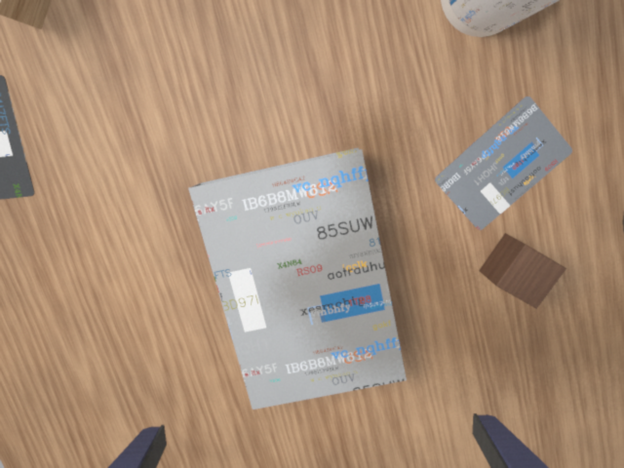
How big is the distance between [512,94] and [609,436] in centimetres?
29.8

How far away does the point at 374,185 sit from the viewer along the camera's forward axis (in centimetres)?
32.1

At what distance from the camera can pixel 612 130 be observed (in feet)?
1.016

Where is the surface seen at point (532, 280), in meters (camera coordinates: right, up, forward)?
(0.152, -0.032, 0.300)

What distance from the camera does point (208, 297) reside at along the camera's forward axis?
0.343 meters

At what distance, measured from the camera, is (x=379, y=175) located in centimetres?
31.9

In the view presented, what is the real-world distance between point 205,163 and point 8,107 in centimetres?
14.3

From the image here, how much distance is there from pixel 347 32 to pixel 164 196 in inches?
6.89

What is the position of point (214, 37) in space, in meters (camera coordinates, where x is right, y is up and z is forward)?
(-0.067, 0.134, 0.298)

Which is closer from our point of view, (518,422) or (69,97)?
(69,97)

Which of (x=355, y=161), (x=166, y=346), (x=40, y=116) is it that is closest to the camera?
(x=355, y=161)

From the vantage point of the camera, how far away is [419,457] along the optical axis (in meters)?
0.375

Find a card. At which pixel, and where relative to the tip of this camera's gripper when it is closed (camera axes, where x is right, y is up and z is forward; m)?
[503, 163], offset (0.137, 0.095, 0.216)

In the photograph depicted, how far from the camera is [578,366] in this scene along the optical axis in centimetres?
35.3

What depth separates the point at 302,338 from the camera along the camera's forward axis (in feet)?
1.054

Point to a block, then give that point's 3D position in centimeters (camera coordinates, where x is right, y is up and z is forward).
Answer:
[522,270], at (14.4, -2.5, 29.8)

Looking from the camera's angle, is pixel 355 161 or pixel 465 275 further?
pixel 465 275

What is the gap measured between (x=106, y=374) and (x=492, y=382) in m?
0.318

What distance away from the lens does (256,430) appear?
1.215 ft

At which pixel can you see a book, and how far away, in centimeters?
(301, 278), 31.0 centimeters
